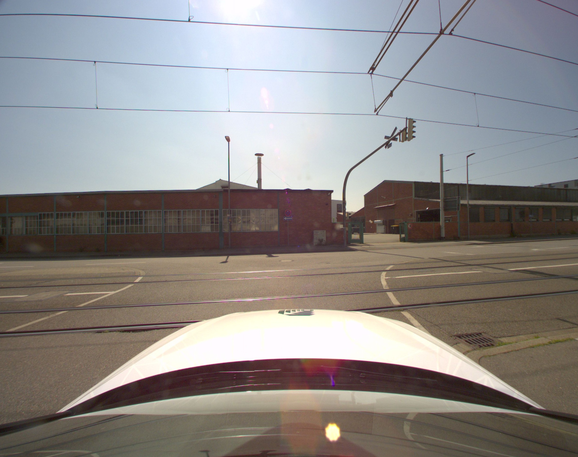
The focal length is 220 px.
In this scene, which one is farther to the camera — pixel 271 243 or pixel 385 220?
pixel 385 220

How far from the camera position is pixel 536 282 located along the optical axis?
18.0 ft

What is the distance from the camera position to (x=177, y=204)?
19.0 meters

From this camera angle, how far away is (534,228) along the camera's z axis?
26974mm

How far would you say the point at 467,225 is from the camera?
24314mm

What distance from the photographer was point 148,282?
22.1 ft

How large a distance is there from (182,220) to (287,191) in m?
9.58

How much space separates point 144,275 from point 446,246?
2116cm

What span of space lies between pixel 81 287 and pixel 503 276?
12148 millimetres

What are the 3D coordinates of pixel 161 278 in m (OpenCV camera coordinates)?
(-4.37, 1.68, 7.19)

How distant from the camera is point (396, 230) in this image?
32.5m

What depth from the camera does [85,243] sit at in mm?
19151

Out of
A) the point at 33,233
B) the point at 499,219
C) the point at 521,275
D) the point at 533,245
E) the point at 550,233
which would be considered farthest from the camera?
the point at 550,233

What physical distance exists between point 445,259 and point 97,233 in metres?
26.4

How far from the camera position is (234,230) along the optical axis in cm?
1915

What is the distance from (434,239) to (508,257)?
46.9ft

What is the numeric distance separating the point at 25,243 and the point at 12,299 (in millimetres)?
23039

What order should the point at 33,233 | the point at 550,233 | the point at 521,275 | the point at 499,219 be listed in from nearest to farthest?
the point at 521,275 → the point at 33,233 → the point at 499,219 → the point at 550,233

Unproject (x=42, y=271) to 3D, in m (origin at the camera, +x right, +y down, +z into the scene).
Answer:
(-11.21, 1.95, 9.69)

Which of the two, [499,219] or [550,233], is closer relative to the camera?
[499,219]

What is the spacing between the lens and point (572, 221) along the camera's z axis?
28734mm

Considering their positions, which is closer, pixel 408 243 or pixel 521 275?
pixel 521 275

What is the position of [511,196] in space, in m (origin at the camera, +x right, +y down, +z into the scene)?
(34.95, -4.79, 34.53)
